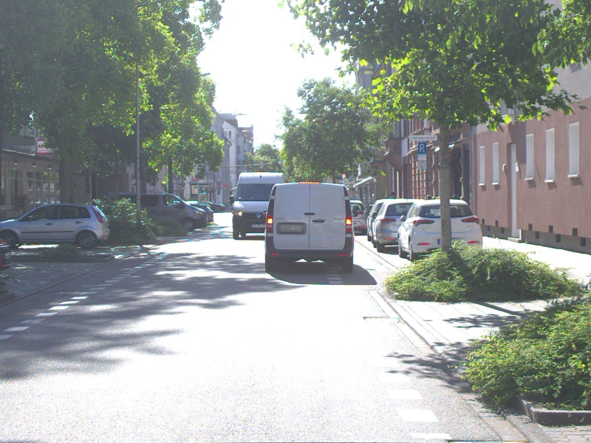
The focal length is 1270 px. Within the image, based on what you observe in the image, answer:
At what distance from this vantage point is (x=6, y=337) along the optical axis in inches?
595

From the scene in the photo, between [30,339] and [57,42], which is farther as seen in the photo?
[57,42]

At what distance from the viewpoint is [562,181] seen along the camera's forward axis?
114ft

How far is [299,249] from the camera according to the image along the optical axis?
26.0 metres

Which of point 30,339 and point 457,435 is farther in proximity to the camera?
point 30,339

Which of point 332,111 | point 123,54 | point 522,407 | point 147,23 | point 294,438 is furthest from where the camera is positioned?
point 332,111

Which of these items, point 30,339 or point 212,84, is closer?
point 30,339

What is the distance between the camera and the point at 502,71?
17991mm

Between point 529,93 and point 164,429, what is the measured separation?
1197 cm

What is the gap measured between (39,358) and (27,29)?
1832 cm

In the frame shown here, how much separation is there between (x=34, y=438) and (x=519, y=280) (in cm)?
1213

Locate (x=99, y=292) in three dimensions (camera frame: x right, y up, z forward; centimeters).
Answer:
(-341, -122, 2206)

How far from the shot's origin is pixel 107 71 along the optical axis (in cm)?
3919

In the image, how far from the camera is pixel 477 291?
1916 centimetres

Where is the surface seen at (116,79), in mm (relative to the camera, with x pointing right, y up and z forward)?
(-5617, 4422, 39647)

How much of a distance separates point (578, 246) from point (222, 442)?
26.3 m

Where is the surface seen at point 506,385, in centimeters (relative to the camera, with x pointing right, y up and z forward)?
(159, -123, 953)

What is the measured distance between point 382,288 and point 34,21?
12080 millimetres

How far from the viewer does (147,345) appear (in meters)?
13.7

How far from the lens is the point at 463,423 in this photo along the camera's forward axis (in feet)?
29.0

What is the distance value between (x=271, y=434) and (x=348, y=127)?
59130 millimetres

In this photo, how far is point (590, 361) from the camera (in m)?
9.23

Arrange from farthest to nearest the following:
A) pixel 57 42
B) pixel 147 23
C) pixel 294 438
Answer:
1. pixel 147 23
2. pixel 57 42
3. pixel 294 438
